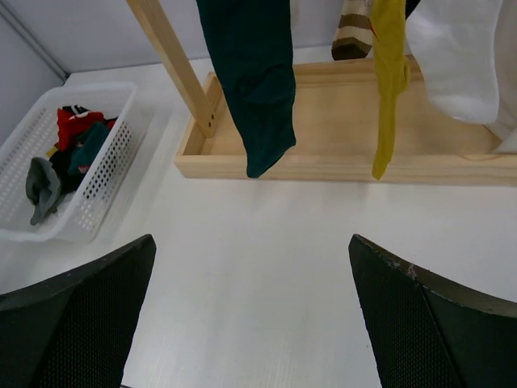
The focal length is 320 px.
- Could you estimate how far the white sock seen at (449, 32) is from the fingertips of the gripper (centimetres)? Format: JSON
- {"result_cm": 34.0}
